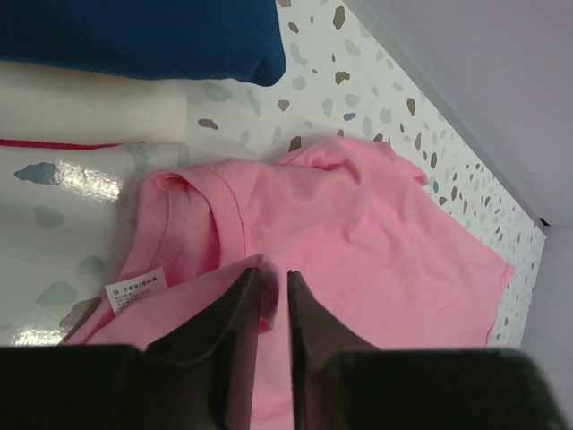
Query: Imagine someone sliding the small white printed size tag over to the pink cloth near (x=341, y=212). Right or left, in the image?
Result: right
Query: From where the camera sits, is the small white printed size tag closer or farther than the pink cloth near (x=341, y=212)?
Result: closer
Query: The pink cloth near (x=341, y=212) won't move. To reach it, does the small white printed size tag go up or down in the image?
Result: up
